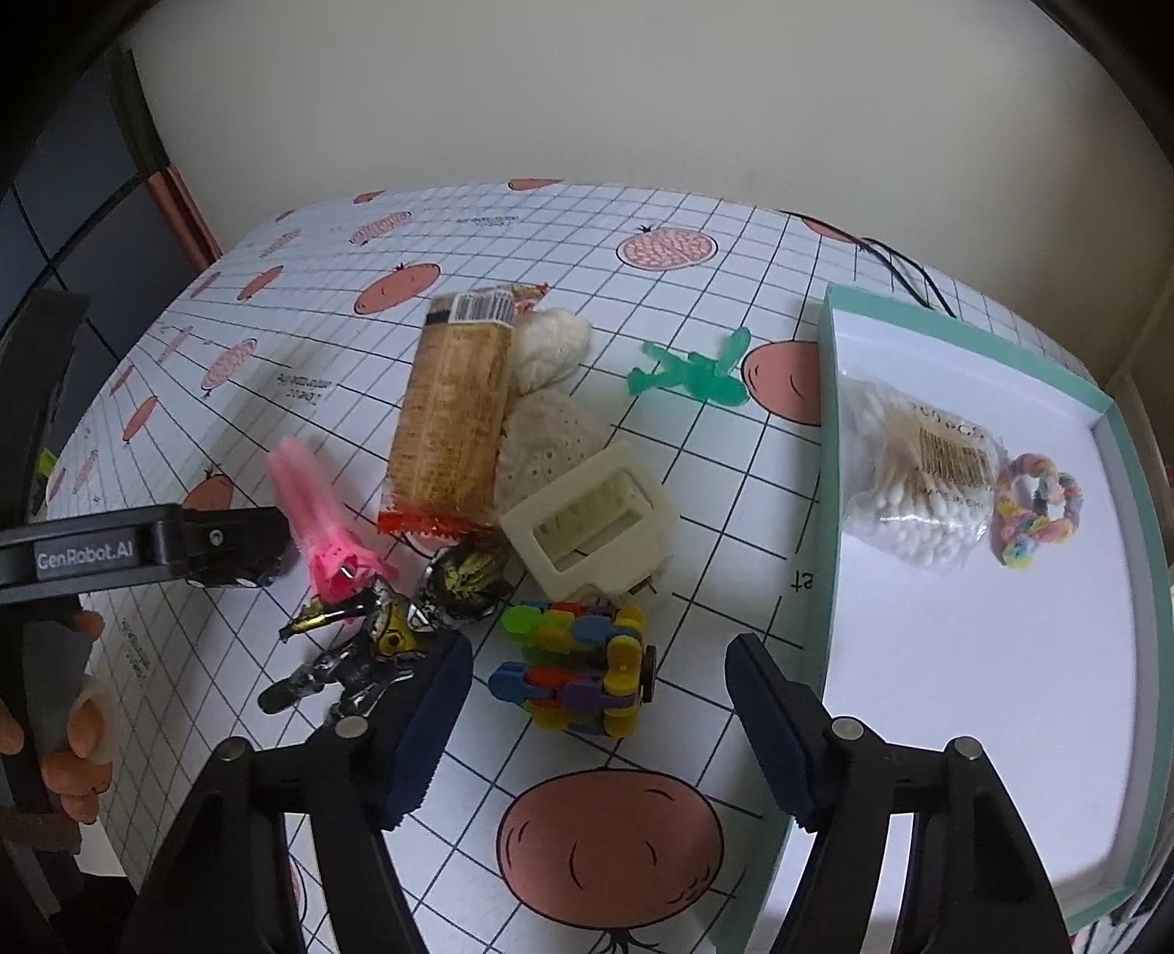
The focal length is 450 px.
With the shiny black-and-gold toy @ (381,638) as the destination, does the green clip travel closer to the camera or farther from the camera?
Closer.
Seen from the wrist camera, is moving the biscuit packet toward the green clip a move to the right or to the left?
Right.
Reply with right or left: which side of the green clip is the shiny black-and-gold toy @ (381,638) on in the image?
Left.
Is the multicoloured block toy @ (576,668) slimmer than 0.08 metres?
Yes.
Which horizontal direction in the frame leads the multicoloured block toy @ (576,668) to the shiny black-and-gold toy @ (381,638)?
Left.
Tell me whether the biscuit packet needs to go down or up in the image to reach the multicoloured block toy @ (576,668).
Down.
